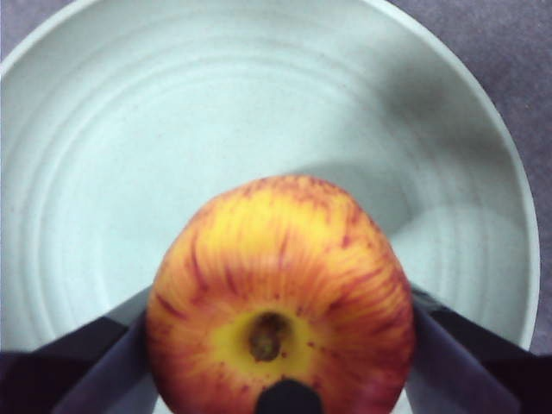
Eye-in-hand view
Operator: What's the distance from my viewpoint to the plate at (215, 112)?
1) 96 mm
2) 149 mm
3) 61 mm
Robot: 2) 149 mm
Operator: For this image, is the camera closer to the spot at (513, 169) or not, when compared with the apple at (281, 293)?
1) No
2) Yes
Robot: 1) No
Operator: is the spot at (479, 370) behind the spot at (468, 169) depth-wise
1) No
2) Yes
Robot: 1) No
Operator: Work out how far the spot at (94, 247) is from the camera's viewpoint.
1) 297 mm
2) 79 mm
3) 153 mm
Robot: 3) 153 mm
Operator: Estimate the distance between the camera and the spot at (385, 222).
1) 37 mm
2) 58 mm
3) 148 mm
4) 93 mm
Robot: 3) 148 mm
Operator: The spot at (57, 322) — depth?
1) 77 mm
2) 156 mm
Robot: 2) 156 mm
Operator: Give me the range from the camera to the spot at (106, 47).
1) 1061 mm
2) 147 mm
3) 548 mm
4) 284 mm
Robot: 2) 147 mm
